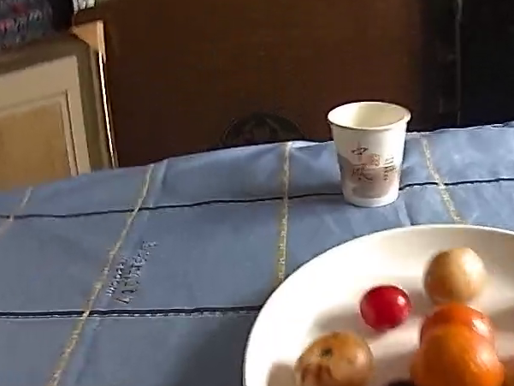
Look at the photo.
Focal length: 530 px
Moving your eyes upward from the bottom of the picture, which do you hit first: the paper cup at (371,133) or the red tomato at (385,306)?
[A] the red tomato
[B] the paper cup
A
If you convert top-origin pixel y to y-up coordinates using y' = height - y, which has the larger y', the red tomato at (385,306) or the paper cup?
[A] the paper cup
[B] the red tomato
A
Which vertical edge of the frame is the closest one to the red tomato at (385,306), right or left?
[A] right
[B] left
A
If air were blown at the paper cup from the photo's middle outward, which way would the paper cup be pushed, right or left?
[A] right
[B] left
A
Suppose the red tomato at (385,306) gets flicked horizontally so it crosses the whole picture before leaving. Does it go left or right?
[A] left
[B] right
A
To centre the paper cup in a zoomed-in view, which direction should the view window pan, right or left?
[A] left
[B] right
B
